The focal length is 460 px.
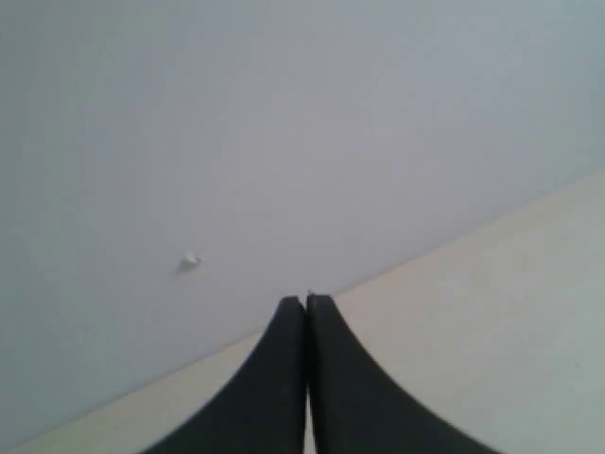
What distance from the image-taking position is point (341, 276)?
606mm

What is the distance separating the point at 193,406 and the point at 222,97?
0.320 metres

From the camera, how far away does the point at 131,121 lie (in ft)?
1.379

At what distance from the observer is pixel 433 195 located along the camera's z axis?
61.5cm

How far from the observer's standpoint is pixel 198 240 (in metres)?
0.501

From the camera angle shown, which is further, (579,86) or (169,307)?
(579,86)

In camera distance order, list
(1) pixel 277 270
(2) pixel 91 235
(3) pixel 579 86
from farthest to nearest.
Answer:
(3) pixel 579 86 > (1) pixel 277 270 > (2) pixel 91 235

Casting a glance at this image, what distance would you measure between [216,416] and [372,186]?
511 mm

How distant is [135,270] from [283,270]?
0.557 ft

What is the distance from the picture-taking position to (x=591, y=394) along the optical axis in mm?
424

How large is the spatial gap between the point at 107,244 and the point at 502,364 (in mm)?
411

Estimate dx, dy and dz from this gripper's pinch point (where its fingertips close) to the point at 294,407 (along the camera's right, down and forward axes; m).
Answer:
(-0.003, -0.001, -0.049)

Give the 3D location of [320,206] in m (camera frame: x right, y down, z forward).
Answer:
(0.024, 0.001, 0.546)

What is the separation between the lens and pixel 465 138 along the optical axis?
599 millimetres

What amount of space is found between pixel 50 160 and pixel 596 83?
2.317ft

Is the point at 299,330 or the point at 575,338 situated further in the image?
the point at 575,338

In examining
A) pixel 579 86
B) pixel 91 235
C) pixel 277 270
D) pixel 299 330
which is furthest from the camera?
pixel 579 86

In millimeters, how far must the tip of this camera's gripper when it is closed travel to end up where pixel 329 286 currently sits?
490

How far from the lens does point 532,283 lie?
567 millimetres

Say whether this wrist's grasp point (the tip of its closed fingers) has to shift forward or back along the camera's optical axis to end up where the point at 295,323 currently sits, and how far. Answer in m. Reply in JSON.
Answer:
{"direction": "back", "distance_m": 0.020}

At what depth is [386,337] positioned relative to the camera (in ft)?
1.741

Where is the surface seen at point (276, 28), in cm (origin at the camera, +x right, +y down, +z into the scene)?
(-2.3, -16.5, 43.7)

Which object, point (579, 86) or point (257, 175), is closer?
point (257, 175)

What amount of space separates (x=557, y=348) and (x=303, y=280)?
0.924ft

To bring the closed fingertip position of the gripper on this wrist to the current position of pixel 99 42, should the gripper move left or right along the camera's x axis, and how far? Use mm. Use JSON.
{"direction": "left", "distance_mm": 165}

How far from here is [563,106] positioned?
65.9cm

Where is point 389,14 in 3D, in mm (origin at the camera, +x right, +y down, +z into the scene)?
(91, -196, 480)
